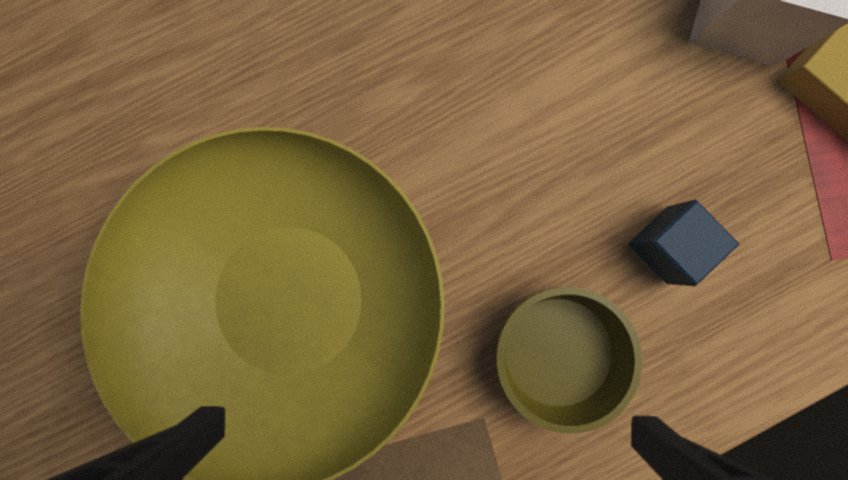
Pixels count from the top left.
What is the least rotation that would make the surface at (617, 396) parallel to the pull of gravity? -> Roughly 5 deg
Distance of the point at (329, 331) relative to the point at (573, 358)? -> Roughly 5.1 inches
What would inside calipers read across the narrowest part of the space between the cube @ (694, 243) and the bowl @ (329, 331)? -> Roughly 4.1 inches
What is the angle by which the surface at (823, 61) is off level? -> Roughly 0 deg
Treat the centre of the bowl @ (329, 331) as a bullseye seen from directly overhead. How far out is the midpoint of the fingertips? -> Roughly 3.1 inches
